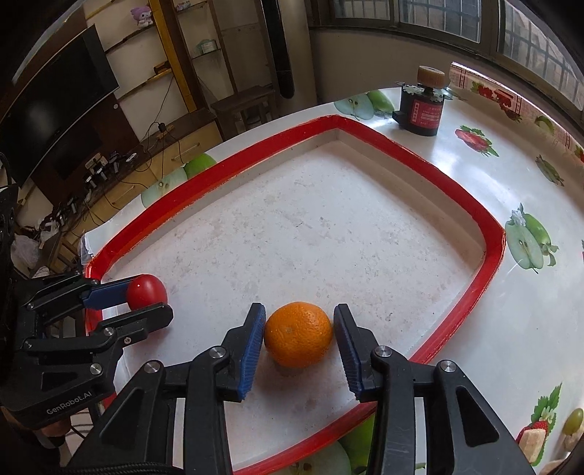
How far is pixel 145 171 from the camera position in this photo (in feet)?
4.16

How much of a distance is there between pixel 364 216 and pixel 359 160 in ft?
0.24

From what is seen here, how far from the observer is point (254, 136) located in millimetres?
218

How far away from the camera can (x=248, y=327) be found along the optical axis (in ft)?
0.32

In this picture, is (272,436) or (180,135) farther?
(180,135)

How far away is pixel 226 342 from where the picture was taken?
85mm

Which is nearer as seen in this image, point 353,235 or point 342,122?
point 353,235

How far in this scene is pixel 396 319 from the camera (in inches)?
4.87

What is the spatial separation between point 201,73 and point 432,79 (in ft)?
6.13

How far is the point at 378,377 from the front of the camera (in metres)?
0.07

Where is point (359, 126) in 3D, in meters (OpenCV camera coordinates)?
(0.061, -0.123, 0.191)

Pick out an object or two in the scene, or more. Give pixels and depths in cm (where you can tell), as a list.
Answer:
- tomato (147, 290): 12.7 cm
- orange (298, 334): 9.9 cm
- cork lid (431, 76)

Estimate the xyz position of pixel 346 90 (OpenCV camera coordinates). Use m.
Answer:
(0.396, -1.316, 1.469)

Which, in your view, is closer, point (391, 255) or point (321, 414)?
point (321, 414)

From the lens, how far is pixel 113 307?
0.15m

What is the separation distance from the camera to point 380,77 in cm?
112.6

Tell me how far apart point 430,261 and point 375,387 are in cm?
11.1

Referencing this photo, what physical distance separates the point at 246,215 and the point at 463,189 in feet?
0.58
